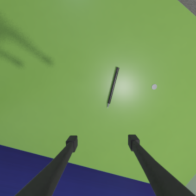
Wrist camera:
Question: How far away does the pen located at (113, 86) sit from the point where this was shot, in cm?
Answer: 41.2 cm

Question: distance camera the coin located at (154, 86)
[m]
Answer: 0.440 m

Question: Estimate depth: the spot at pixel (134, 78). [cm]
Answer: 42.4 cm

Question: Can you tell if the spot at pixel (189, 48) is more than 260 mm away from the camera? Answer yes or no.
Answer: Yes

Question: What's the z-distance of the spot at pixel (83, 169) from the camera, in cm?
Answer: 70.9 cm

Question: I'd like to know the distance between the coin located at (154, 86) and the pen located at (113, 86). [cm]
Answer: 15.6 cm

